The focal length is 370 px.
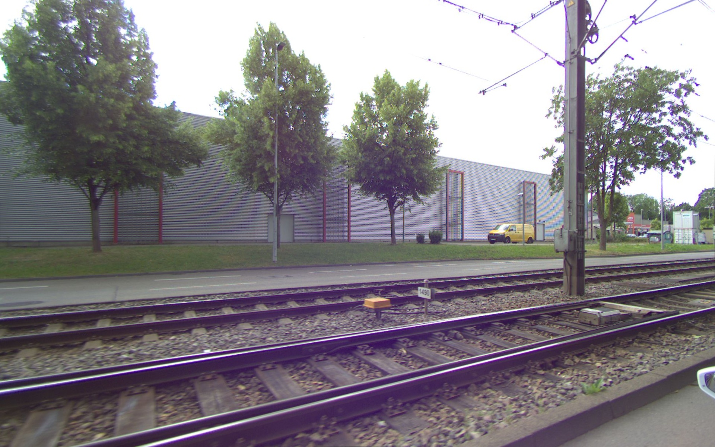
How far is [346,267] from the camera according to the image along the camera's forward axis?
16.8 m

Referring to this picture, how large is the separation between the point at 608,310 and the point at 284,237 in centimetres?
2645

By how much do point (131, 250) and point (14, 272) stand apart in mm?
4668

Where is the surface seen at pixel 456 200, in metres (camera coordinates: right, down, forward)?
(10.79, -2.76, 41.13)

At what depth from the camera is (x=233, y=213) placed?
91.5ft

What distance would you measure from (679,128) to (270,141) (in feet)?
96.6

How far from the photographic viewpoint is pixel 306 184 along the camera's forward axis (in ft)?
72.4

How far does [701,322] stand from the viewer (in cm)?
587

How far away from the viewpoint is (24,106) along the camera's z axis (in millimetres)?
15212

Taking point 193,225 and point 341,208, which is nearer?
point 193,225

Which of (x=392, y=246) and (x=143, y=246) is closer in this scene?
(x=143, y=246)

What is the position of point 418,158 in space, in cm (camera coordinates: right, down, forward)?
(424, -470, 2669)

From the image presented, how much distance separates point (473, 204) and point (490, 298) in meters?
37.4

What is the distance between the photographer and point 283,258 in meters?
19.8

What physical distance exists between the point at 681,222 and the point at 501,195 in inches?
1548

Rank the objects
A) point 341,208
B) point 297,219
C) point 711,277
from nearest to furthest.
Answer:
point 711,277, point 297,219, point 341,208

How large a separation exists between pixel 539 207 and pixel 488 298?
48.6m

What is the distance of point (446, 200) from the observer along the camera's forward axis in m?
40.1

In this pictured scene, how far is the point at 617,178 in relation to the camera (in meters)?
28.8

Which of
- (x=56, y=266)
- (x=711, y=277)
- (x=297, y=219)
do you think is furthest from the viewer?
(x=297, y=219)

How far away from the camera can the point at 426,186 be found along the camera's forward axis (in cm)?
2616

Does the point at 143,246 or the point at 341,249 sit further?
the point at 341,249

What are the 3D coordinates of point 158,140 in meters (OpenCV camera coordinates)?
(-10.68, -4.37, 19.45)
